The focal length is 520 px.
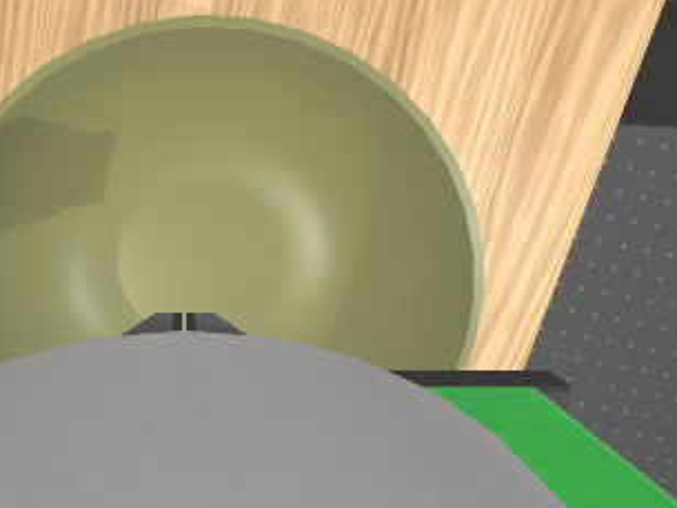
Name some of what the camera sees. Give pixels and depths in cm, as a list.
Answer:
- bowl (207, 202): 19.5 cm

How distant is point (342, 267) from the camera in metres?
0.21

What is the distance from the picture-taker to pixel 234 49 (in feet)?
0.49

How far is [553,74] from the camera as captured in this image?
0.739 ft

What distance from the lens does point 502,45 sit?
21.6cm

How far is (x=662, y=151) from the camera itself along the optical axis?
1.30 metres

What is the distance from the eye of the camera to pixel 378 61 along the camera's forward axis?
0.668 feet

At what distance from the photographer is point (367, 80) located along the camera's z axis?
0.495ft
